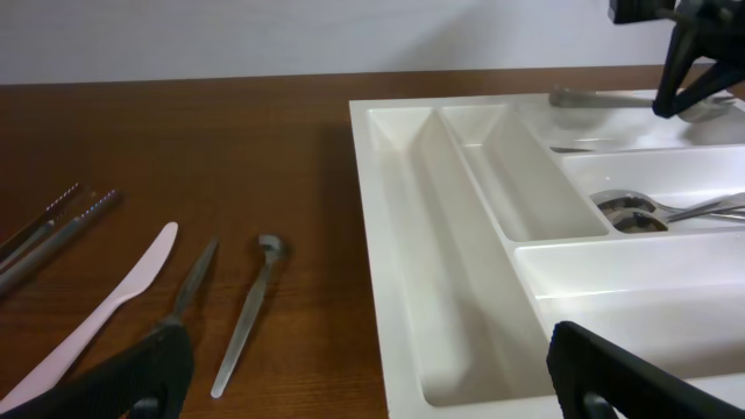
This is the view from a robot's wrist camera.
[request] Looking at this frame, how far are the fingertips from the fork near column 594, row 100, in mm? Reply in plain English.
[reply] The distance separating the fork near column 594, row 100 from the fingertips is 412 millimetres.
